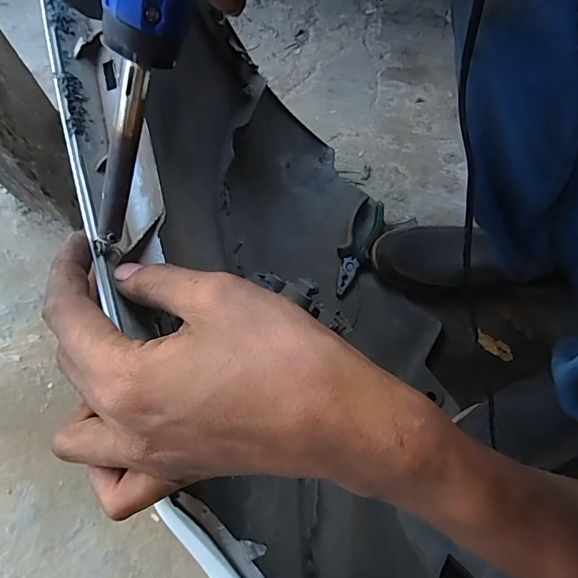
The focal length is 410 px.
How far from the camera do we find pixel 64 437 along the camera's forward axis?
0.589ft

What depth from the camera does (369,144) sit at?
29.27 inches

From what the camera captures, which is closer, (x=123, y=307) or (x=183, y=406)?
(x=183, y=406)

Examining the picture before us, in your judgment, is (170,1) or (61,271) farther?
(61,271)

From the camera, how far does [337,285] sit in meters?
0.623

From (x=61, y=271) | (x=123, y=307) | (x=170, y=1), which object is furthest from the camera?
(x=123, y=307)

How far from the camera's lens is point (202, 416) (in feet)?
0.470

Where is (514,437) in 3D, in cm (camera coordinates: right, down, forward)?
(26.3, 17.4, 48.1)

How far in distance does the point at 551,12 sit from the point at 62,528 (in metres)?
0.719

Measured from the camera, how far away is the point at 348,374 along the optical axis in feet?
0.489

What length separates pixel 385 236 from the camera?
0.614 metres

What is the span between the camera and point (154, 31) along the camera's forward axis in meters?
0.132

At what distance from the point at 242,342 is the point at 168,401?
3.3 centimetres

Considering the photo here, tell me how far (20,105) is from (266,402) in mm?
573

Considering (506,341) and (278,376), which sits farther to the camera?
(506,341)

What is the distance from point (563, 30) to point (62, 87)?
29.5 centimetres

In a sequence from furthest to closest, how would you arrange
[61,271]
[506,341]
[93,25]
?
[506,341] > [93,25] > [61,271]

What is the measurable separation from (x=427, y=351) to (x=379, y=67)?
0.585 meters

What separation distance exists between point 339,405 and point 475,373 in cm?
50.7

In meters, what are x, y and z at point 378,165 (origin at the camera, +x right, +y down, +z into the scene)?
(0.157, -0.216, 0.723)

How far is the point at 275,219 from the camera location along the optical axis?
2.068 feet

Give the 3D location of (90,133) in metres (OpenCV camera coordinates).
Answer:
(-0.104, -0.081, 0.216)

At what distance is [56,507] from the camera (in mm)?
544
